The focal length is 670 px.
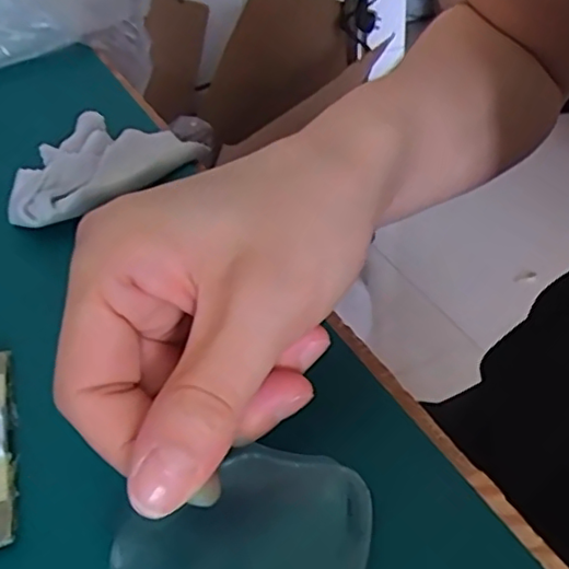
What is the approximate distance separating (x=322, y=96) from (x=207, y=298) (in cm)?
88.8

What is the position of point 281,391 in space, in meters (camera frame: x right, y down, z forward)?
(-0.001, 0.029, 0.180)

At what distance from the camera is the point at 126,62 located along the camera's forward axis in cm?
55.1

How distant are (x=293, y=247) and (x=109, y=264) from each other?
46 mm

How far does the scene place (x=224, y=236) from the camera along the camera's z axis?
0.570ft

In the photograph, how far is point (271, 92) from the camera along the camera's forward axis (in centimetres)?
116.2

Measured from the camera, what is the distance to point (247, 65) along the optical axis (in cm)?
111.4

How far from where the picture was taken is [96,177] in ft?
0.98

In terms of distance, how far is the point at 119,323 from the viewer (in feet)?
0.55

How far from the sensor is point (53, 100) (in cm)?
50.3

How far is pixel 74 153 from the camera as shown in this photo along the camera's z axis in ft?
1.00

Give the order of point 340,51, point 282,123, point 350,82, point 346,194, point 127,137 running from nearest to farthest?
point 346,194, point 127,137, point 282,123, point 350,82, point 340,51

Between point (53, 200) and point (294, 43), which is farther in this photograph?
point (294, 43)

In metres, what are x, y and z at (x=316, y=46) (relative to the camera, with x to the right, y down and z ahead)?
(0.058, -0.427, 1.200)

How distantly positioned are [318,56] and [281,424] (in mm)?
1119

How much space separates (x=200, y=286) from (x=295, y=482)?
6.0cm

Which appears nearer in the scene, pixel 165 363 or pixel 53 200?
pixel 165 363

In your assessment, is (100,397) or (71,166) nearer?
(100,397)

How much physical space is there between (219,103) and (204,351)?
3.221 feet

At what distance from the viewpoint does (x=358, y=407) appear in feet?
0.62

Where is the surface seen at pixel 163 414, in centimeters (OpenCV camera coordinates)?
(-2.9, 3.1, 15.9)

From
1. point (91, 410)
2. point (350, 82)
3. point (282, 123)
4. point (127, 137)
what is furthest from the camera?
point (350, 82)
